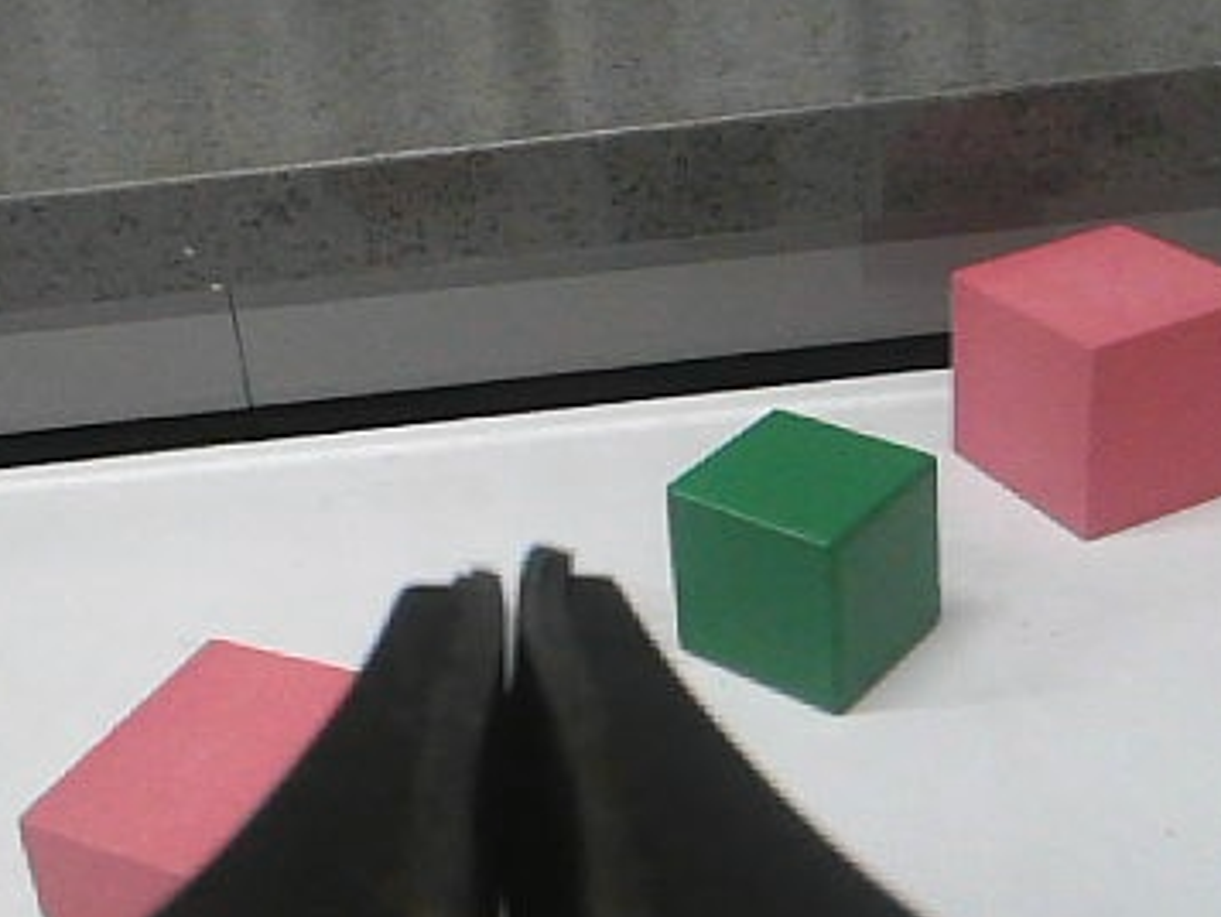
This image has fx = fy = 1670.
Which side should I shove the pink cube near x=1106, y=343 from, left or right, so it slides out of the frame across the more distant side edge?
right

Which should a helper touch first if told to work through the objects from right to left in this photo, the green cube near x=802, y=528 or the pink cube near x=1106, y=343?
the pink cube

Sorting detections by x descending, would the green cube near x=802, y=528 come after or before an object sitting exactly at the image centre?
before

